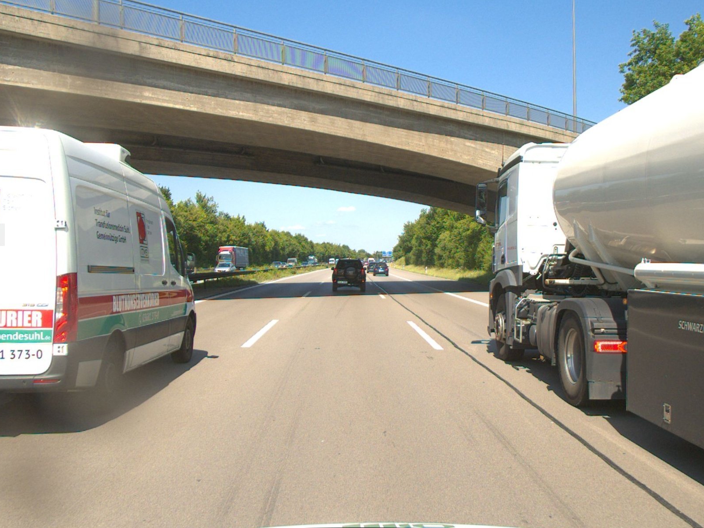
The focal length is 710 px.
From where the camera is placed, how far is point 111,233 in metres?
7.20

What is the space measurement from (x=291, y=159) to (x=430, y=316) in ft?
68.7

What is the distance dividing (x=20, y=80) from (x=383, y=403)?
56.4 ft

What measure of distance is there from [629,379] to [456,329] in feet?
33.3

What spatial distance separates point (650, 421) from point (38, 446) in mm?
5254

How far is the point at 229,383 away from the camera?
29.2 ft

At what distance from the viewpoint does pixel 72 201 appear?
6.19 meters

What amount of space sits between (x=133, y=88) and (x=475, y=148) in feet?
58.4

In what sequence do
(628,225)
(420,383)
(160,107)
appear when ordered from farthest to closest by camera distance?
1. (160,107)
2. (420,383)
3. (628,225)

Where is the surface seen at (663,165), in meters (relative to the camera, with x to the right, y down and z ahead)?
(2.68, -0.81, 6.06)

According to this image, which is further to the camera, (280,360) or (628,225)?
(280,360)

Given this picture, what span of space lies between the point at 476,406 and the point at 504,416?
63 cm

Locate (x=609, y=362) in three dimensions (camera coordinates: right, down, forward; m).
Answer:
(2.61, 0.95, 7.17)

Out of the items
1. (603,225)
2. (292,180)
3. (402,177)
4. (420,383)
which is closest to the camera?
(603,225)

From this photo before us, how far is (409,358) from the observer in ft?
37.4

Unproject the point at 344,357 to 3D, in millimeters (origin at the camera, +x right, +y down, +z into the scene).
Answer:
(-122, 1422, 11343)

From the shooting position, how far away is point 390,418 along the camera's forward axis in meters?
7.03

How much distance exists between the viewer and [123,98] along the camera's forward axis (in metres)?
22.3

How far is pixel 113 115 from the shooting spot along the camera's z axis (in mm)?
24366

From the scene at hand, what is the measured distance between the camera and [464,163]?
3426 centimetres

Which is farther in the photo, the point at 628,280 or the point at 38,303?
the point at 628,280

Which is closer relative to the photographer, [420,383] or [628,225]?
[628,225]

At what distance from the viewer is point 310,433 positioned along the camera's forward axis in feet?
20.7
